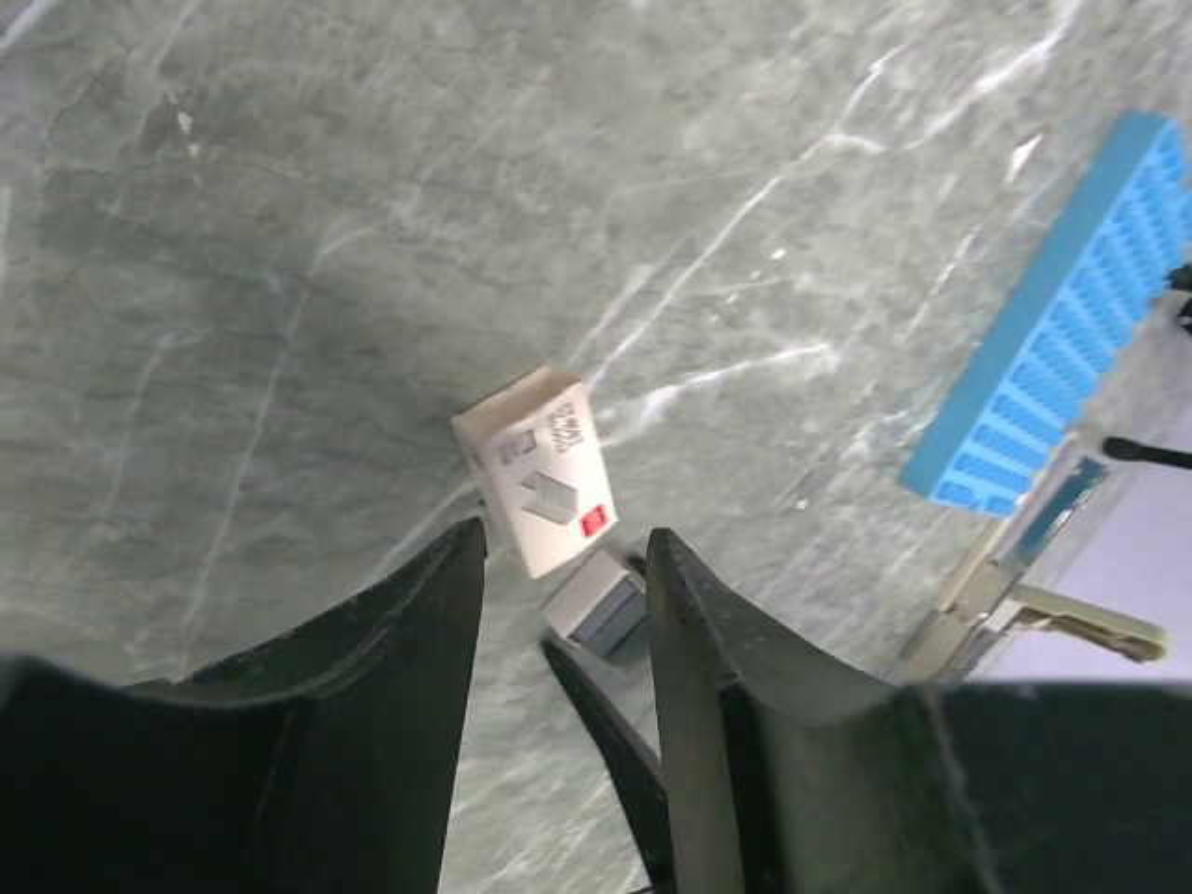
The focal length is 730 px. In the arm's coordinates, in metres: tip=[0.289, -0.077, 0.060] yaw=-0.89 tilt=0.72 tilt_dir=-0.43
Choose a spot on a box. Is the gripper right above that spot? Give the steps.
Box: at (528, 438)
Where the gripper would land: (467, 451)
Gap right in the image ≈ 0.013 m
Gap up in the image ≈ 0.002 m
Image right, in the arm's axes = (cos(yaw), sin(yaw)) = (cos(-0.89), sin(-0.89)) = (0.629, -0.777)
Image up, in the arm's axes = (-sin(yaw), cos(yaw)) = (0.777, 0.629)
Move = gap right × image right + gap up × image up = 0.013 × (0.629, -0.777) + 0.002 × (0.777, 0.629) = (0.010, -0.009) m
Target = tip + move = (0.289, -0.077) + (0.010, -0.009) = (0.299, -0.086) m
Length of the move = √(0.010² + (-0.009)²) = 0.013 m
Lined up (within 0.02 m)? 0.013 < 0.02, so yes
